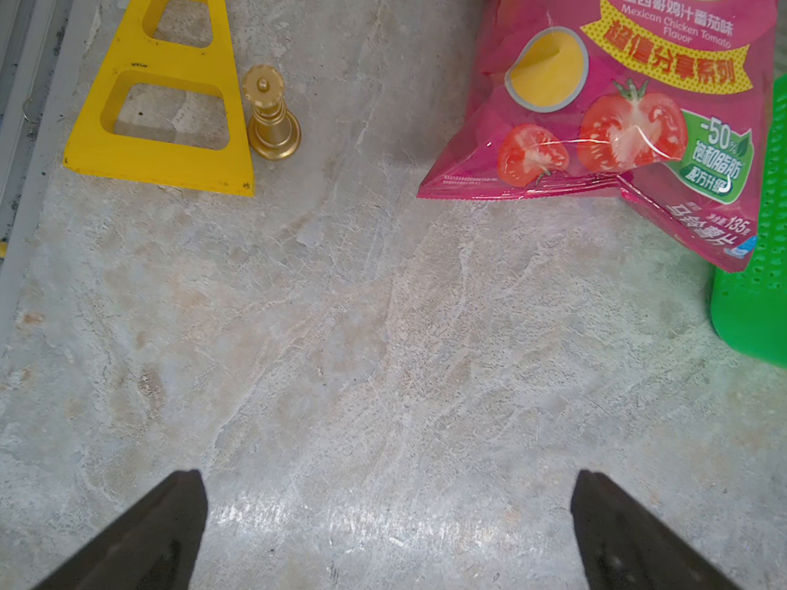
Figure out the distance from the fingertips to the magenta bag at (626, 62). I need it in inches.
8.2

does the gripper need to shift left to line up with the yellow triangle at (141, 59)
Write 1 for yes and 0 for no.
1

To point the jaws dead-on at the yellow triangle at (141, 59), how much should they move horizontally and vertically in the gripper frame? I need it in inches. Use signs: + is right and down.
(-5.5, -3.1)

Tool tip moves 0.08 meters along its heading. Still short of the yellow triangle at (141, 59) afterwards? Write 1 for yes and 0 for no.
1

